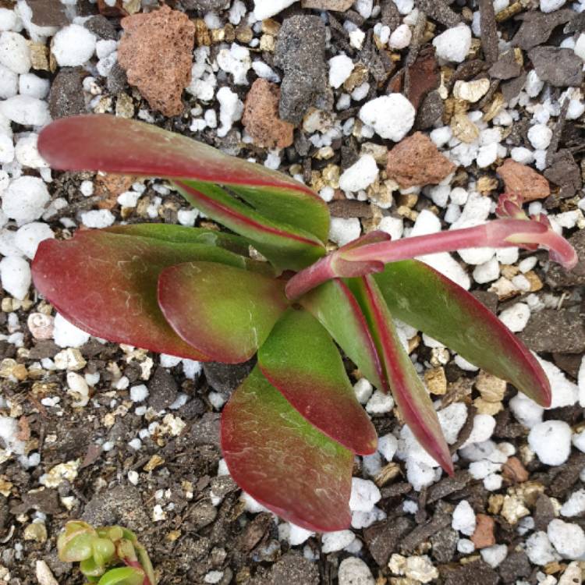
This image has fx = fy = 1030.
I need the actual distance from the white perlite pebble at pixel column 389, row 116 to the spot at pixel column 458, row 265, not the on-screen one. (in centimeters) 3.3
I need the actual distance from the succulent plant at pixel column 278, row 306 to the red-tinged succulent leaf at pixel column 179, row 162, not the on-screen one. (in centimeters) 4.2
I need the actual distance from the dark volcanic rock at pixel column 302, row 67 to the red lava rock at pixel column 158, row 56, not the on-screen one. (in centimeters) 2.8
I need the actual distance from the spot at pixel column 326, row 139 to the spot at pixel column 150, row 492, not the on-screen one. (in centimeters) 7.8
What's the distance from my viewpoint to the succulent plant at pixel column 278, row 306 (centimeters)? 18.0
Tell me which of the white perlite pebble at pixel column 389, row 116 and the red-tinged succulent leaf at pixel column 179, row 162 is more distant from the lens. white perlite pebble
